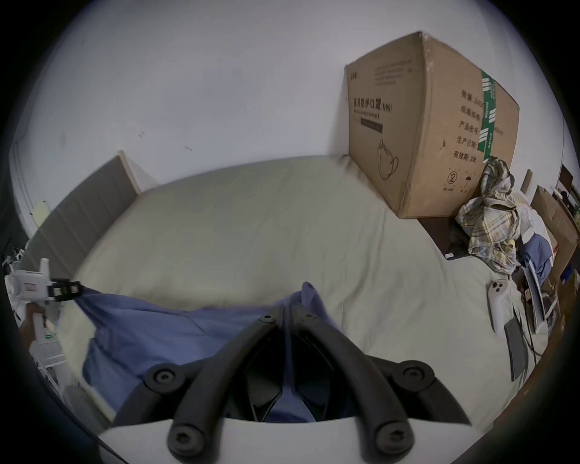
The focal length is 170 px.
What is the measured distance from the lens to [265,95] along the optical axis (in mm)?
667

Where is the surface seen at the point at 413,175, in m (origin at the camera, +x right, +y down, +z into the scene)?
(0.304, -0.142, 0.340)

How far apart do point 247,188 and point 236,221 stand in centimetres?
21.4

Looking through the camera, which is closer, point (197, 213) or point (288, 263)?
point (288, 263)

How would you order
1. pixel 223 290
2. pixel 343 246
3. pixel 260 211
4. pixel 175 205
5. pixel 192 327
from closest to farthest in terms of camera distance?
pixel 192 327 → pixel 223 290 → pixel 343 246 → pixel 260 211 → pixel 175 205

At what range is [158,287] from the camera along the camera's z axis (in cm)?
32.7

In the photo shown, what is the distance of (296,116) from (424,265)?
844 mm

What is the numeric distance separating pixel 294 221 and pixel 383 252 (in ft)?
0.771

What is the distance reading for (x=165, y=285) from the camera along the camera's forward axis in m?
0.331

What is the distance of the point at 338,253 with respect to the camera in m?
0.356

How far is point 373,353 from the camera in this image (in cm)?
20.0

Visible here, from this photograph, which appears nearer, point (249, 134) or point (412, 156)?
point (412, 156)

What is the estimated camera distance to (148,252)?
0.426m

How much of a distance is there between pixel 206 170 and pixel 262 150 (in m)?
0.379

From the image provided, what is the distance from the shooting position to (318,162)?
2.559 ft

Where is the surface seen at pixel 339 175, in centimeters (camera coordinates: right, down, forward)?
(19.8, -23.2, 65.3)

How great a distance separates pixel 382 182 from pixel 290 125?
0.565 metres

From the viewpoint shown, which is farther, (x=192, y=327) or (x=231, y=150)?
(x=231, y=150)

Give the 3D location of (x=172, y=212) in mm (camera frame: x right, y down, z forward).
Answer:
(-476, -80, 589)

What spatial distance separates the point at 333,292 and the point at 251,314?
0.149 meters

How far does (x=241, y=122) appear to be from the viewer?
0.759 metres

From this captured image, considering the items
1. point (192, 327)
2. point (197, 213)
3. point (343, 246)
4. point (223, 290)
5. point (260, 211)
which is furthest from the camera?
point (197, 213)

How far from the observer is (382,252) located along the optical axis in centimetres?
34.3
